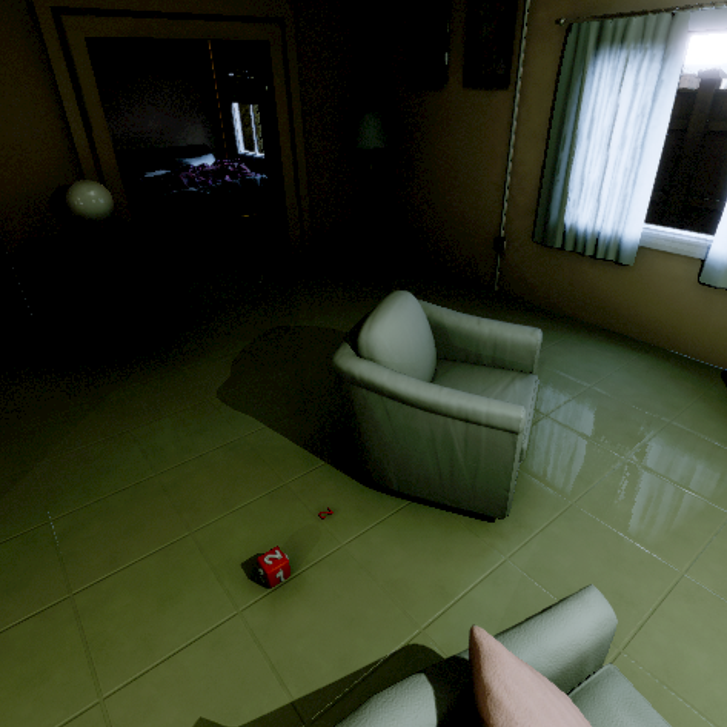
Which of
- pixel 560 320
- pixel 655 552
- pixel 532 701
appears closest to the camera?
pixel 532 701

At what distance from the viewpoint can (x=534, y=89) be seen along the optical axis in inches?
149

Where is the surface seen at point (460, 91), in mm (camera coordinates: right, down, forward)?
(857, -2395, 4327)

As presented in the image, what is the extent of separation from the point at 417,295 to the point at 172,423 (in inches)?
101

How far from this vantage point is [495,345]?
2525 mm

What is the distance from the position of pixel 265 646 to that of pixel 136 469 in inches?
51.2

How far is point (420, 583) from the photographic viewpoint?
201cm

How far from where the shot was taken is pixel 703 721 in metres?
1.55

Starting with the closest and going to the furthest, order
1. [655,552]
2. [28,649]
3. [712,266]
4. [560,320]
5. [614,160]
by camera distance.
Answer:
[28,649] → [655,552] → [712,266] → [614,160] → [560,320]

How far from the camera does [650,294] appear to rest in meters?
3.60

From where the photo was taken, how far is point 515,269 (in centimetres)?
448

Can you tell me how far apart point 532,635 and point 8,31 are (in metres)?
4.60

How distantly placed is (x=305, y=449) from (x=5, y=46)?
136 inches

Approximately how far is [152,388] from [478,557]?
240 cm

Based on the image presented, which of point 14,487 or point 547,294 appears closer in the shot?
point 14,487

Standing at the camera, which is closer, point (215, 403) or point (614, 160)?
point (215, 403)

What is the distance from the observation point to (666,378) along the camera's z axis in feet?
10.8

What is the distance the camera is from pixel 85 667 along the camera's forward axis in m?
1.76

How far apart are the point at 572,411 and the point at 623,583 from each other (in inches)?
47.4

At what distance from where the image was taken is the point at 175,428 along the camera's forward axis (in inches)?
117

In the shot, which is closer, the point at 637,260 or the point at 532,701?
the point at 532,701

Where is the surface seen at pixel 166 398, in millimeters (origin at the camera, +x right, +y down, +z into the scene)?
(-1294, 235, 3252)

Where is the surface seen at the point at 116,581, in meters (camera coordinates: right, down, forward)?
(-1.03, 0.91, 2.06)
